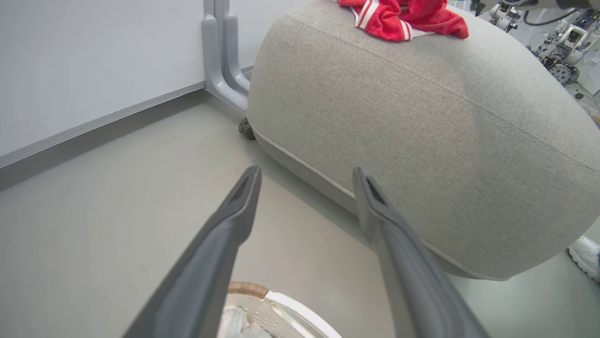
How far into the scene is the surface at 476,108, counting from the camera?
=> roughly 27.8 centimeters
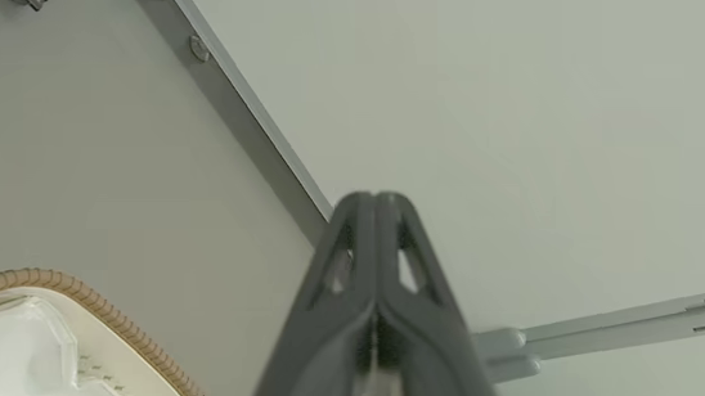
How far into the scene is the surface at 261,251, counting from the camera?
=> roughly 87.1 centimeters
